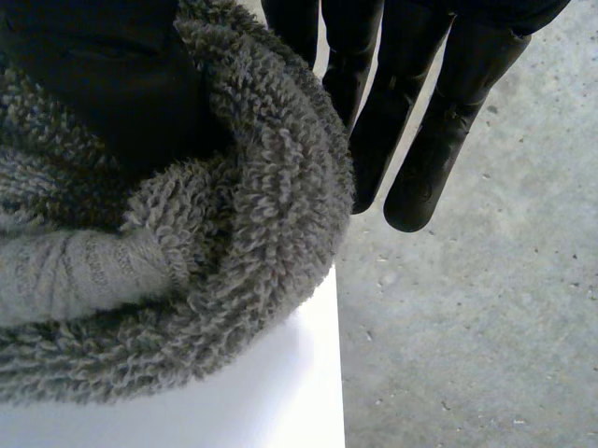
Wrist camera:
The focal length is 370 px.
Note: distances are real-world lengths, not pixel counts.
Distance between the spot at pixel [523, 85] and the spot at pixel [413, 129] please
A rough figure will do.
The distance from the spot at pixel [523, 85] to the spot at pixel [413, 129] is 135 mm.
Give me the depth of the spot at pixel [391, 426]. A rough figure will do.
From the lens, the spot at pixel [391, 426] is about 568 mm away.
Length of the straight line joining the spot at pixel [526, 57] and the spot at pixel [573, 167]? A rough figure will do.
The segment joining the spot at pixel [526, 57] and the spot at pixel [573, 167] has a length of 147 mm.
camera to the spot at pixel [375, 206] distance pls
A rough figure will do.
Along the camera's viewing axis, the spot at pixel [375, 206] is 485 mm out.
